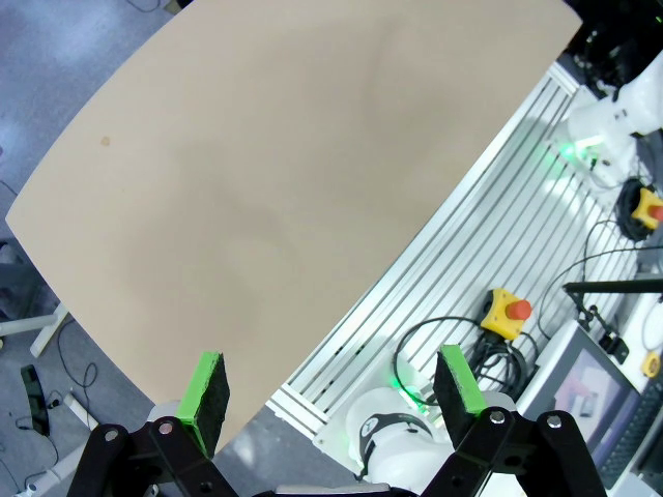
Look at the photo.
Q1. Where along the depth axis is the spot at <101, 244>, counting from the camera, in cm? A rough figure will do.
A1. It's roughly 54 cm from the lens.

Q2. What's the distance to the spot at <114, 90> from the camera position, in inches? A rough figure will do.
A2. The spot at <114, 90> sits about 22 in away.

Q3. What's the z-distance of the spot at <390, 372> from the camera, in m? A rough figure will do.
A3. It's roughly 0.69 m from the lens.

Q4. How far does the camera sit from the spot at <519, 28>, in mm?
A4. About 609 mm.

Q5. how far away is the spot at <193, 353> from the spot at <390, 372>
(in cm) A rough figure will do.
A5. I get 37 cm.

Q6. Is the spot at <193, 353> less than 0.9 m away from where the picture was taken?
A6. Yes.

